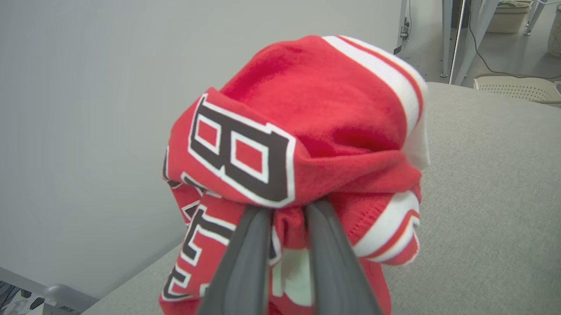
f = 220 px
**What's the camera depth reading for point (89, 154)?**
roughly 39.8cm

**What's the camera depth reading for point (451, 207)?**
roughly 28.7cm

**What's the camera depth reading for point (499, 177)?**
roughly 30.9cm

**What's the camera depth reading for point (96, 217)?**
roughly 46.2cm

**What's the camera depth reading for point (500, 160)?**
roughly 33.4cm

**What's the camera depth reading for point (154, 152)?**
roughly 46.4cm

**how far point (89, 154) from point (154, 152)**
roughly 11.4cm

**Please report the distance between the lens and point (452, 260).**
roughly 23.8cm

